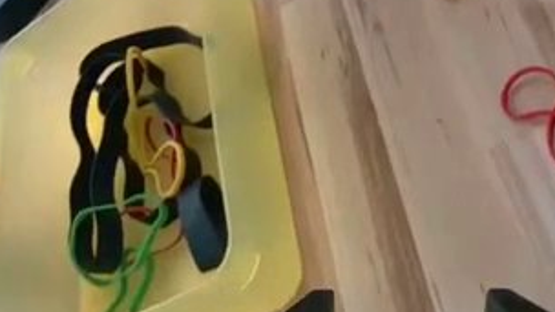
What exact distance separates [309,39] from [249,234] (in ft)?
0.51

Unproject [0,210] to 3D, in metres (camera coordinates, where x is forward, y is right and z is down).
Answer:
(0.403, -0.173, 0.036)

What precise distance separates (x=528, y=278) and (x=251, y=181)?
13.6cm

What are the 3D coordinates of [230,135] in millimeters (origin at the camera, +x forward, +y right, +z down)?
(294, -21, -9)

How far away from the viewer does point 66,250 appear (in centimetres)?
41.6

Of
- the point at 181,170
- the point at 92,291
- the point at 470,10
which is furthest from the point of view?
the point at 92,291

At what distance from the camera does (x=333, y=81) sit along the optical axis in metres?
0.35

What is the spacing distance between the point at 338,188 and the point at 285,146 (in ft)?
0.17

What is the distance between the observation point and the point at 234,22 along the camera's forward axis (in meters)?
0.38

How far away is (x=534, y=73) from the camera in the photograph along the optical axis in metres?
0.27

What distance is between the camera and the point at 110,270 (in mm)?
372

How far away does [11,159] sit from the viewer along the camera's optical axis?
430mm

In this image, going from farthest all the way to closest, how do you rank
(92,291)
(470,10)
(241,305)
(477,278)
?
(92,291) → (470,10) → (241,305) → (477,278)

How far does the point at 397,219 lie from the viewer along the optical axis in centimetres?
28.2

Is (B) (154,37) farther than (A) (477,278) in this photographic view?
Yes

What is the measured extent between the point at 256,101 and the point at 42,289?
181 millimetres

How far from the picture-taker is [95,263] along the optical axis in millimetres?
373

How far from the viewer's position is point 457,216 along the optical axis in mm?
263

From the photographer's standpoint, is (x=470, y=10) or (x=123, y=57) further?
(x=123, y=57)

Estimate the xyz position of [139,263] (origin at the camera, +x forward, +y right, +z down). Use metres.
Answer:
(0.365, -0.081, 0.065)

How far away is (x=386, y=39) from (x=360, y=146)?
0.219 ft

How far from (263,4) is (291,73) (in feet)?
0.23

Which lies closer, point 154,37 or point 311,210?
point 311,210
